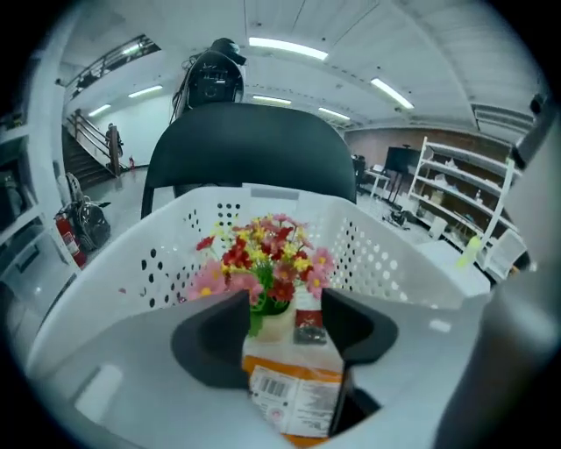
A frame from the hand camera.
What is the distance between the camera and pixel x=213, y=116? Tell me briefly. Close to 0.21 metres.
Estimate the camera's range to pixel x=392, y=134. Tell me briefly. Roughly 3.16 metres.
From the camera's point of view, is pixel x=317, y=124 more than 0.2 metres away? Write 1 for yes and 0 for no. 1
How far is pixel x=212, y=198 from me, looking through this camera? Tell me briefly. That's 0.19 metres.
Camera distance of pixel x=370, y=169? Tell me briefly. Depth: 4.03 metres.
